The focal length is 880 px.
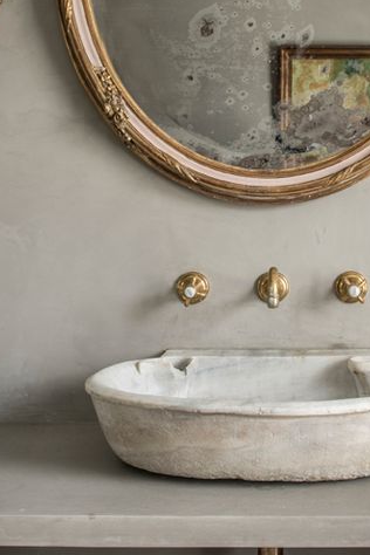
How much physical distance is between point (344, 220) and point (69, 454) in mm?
613

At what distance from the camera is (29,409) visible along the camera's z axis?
1655 mm

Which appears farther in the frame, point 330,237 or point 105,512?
point 330,237

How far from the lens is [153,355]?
5.30 feet

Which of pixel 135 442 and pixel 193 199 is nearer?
pixel 135 442

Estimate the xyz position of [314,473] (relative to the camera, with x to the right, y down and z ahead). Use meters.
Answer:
(0.18, 0.27, 1.24)

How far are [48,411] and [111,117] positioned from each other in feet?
1.79

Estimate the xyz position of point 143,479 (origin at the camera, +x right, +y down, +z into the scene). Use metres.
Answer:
(-0.06, 0.29, 1.32)

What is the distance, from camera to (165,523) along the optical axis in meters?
1.17

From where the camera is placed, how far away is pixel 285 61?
1510 mm

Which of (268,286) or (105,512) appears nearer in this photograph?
(105,512)

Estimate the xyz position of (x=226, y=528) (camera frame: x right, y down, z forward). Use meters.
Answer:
(0.06, 0.32, 1.16)

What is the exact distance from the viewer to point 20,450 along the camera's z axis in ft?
4.81

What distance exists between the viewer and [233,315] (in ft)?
5.24

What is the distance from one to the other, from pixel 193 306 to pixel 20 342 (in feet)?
1.06

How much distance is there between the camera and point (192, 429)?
123cm

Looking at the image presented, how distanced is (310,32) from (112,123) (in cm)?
38

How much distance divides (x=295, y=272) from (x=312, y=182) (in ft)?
0.55

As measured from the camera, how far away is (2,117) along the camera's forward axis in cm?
161

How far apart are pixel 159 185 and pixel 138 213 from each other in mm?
64

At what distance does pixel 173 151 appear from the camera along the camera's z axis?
60.9 inches
